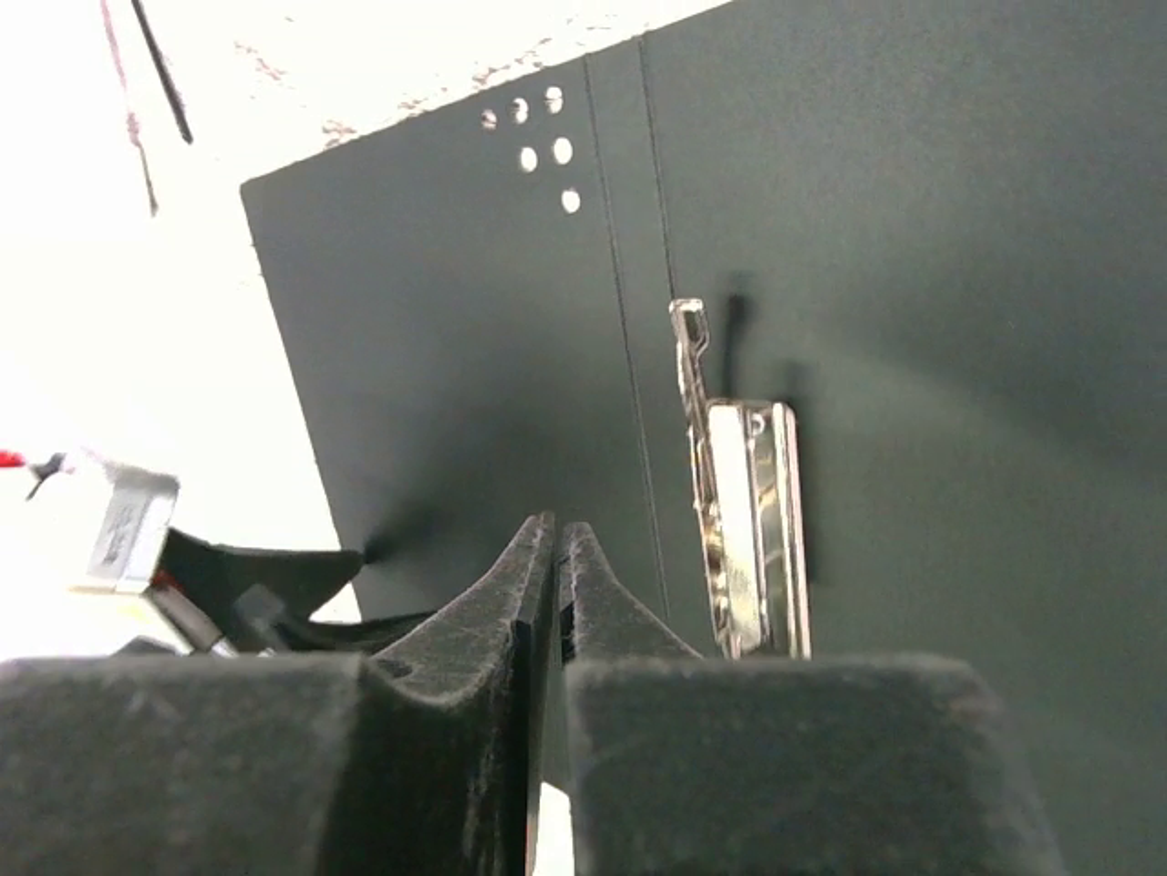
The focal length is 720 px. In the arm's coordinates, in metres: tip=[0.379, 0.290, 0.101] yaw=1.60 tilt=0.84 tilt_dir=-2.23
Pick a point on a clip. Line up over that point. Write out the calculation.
Clip: at (748, 528)
Going straight down, the gripper lands at: (736, 438)
Offset right in the picture ≈ 0.002 m
Offset up in the picture ≈ -0.029 m
Picture right, in the arm's axes = (cos(yaw), sin(yaw)) = (cos(1.60), sin(1.60)) = (-0.029, 1.000)
Picture up, in the arm's axes = (-sin(yaw), cos(yaw)) = (-1.000, -0.029)
Move = offset right × picture right + offset up × picture up = 0.002 × (-0.029, 1.000) + (-0.029) × (-1.000, -0.029) = (0.029, 0.003) m
New position = tip + move = (0.379, 0.290) + (0.029, 0.003) = (0.408, 0.293) m
Length of the move = √(0.029² + 0.003²) = 0.029 m
Lined up to begin with (within 0.02 m)? 0.029 ≥ 0.02, so no
